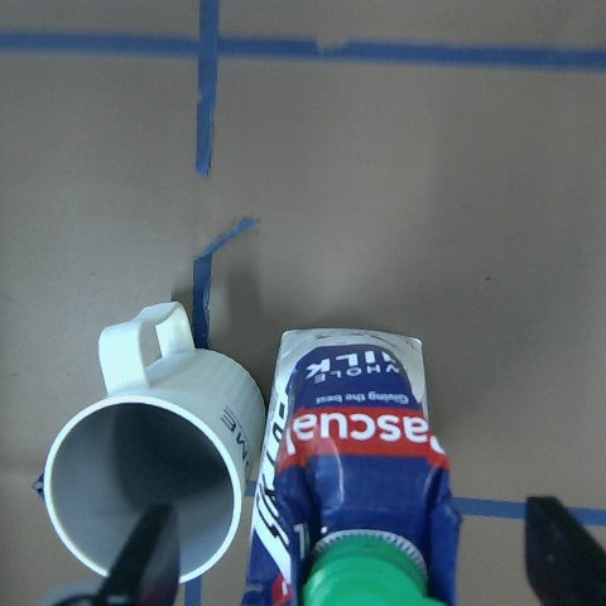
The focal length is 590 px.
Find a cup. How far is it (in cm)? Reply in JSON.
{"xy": [173, 436], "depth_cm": 33.1}
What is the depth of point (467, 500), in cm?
33.2
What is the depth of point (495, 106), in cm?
29.5
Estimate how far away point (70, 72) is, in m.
0.307
